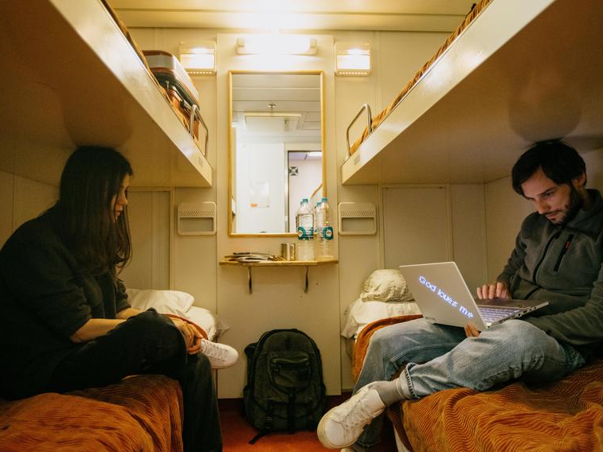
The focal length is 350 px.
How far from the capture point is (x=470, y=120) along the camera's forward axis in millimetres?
1066

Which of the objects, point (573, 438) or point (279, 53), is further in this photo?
point (279, 53)

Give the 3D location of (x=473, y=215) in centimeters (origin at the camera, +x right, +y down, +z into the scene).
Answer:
(105, -6, 212)

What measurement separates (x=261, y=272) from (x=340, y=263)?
46cm

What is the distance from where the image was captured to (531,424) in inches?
26.9

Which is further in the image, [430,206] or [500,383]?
[430,206]

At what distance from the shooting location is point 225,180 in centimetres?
203

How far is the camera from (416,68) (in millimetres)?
2142

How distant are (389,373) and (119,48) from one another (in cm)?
117

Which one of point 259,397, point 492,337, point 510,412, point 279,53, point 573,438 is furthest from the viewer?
point 279,53

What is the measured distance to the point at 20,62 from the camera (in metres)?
0.66

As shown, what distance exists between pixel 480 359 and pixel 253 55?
1952 millimetres

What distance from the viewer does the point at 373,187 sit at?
2087 mm

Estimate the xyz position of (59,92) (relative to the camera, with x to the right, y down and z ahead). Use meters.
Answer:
(-0.55, -0.30, 0.80)

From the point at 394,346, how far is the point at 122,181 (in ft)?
3.40

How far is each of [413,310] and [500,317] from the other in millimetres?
690

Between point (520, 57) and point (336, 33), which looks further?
point (336, 33)

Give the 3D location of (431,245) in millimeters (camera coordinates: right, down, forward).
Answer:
(783, 118, 2099)

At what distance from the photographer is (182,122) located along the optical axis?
133 cm

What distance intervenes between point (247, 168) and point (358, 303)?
3.30 ft

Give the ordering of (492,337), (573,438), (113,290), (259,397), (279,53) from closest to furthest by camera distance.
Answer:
(573,438) < (492,337) < (113,290) < (259,397) < (279,53)

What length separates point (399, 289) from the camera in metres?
1.80

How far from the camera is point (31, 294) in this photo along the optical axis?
2.72ft
